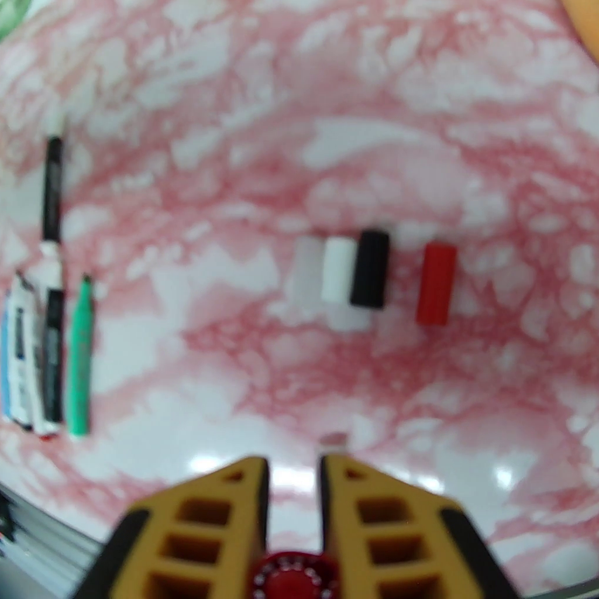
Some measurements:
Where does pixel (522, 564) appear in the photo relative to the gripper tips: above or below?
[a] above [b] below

[b] below

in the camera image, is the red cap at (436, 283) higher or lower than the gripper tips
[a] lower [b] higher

[b] higher

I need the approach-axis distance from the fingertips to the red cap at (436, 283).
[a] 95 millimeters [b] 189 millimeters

[a] 95 millimeters

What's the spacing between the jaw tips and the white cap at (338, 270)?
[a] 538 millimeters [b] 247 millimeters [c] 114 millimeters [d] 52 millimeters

[c] 114 millimeters

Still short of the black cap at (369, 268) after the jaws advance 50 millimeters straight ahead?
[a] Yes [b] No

[a] Yes

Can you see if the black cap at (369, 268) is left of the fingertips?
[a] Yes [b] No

[b] No

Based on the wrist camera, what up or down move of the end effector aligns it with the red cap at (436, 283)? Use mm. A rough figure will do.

up: 5 millimeters

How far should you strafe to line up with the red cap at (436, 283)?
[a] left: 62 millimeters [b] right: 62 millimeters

[b] right: 62 millimeters

